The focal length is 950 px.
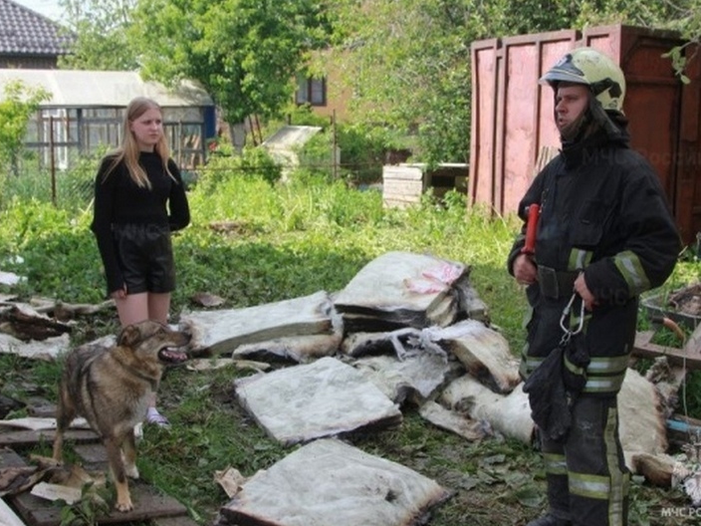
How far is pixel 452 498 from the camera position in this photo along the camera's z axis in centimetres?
483

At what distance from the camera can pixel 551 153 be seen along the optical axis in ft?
38.2

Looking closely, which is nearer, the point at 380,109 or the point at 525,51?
the point at 525,51

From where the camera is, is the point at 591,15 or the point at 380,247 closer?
the point at 380,247

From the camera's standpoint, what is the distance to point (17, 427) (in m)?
5.27

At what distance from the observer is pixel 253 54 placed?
25.7 meters

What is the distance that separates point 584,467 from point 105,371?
2.22 meters

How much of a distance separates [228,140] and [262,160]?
31.3ft

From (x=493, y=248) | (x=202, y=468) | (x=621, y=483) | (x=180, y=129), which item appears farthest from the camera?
(x=180, y=129)

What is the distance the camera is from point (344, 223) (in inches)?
557

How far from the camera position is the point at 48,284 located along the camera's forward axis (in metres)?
9.16

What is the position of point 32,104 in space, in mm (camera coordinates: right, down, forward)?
(-6009, -3000, 18052)

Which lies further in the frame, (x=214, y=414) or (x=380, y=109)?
(x=380, y=109)

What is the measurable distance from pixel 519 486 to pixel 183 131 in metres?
23.1

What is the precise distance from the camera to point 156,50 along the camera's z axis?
2698 cm

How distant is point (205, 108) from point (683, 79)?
73.7 ft

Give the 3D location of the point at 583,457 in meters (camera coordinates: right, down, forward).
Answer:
(0.94, 0.79, 3.85)

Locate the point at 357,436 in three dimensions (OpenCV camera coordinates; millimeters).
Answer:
(43, 1002, 5500)

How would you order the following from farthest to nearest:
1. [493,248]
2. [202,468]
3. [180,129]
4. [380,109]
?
[180,129]
[380,109]
[493,248]
[202,468]

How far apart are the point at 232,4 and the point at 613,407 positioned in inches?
918

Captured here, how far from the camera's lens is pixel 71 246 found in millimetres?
10903

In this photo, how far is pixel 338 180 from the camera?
56.0ft

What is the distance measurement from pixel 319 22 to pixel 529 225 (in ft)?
79.8
